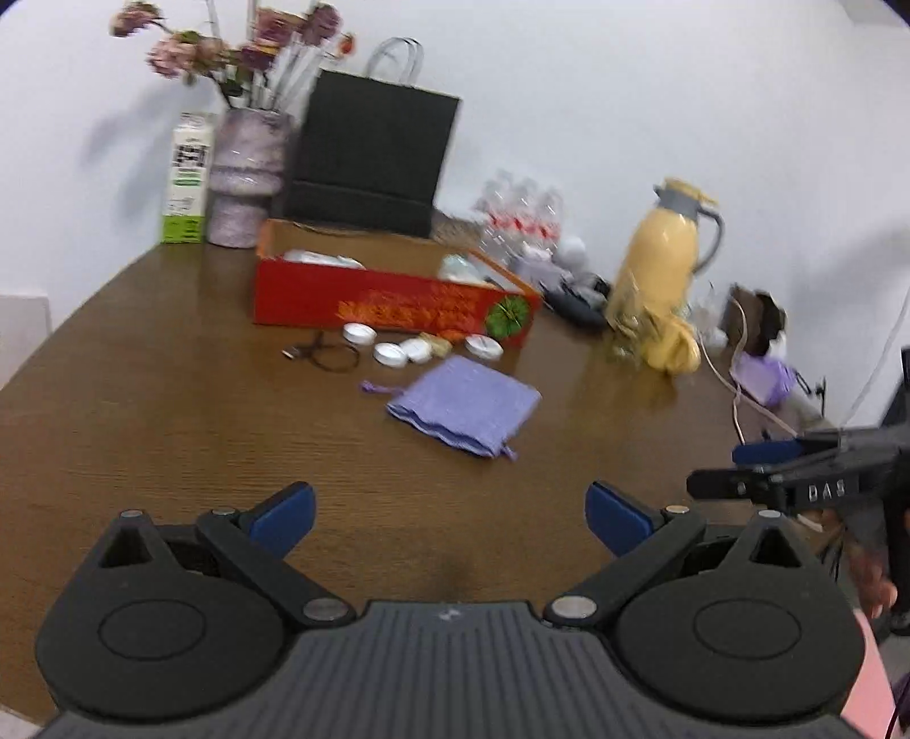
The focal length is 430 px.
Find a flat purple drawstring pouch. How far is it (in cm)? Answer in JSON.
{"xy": [464, 407], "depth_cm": 34.9}
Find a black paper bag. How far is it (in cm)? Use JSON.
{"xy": [370, 148], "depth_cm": 61.7}
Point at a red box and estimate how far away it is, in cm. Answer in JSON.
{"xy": [393, 302], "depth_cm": 43.7}
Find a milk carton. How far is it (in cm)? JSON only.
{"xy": [185, 182], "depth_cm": 55.2}
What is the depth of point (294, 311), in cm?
40.3
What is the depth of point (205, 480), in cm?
21.2
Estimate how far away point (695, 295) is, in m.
1.099
